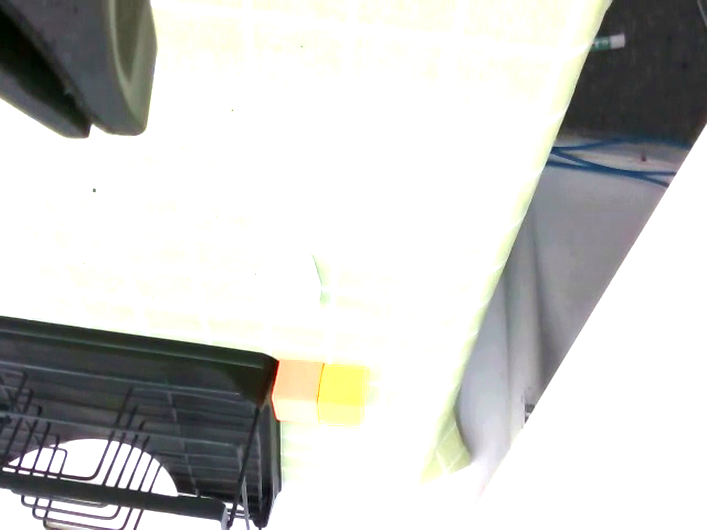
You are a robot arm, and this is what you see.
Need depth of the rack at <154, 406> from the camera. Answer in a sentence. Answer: The distance between the lens and the rack at <154, 406> is 57.8 cm.
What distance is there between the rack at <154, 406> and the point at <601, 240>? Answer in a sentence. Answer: The distance separating the rack at <154, 406> and the point at <601, 240> is roughly 70.2 cm.
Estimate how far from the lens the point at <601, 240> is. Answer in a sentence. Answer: The estimated depth of the point at <601, 240> from the camera is 100.0 cm.
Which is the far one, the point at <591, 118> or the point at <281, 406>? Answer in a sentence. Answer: Of the pair the point at <591, 118> and the point at <281, 406>, the one farther out is the point at <591, 118>.
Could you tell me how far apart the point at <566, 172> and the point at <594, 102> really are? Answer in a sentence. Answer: The real-world distance between the point at <566, 172> and the point at <594, 102> is approximately 16.8 cm.
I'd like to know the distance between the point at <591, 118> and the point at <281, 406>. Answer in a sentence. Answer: The actual distance between the point at <591, 118> and the point at <281, 406> is close to 90.6 cm.
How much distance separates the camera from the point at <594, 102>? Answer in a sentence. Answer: The point at <594, 102> appears at a camera distance of 117.2 cm.
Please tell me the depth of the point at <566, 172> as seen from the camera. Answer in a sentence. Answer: The point at <566, 172> lies at roughly 109.8 cm from the camera.
